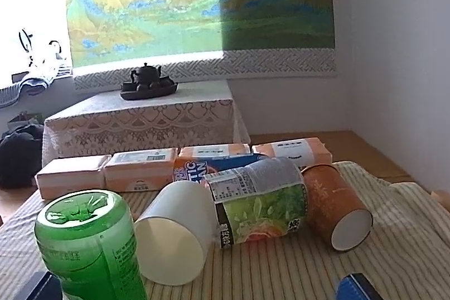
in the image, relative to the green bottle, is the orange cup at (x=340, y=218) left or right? right
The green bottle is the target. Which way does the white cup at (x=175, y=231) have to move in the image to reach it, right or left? left
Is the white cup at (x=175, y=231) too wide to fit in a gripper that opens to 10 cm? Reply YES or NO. NO
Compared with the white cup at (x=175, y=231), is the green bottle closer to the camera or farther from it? closer
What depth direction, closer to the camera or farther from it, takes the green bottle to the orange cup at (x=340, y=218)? farther
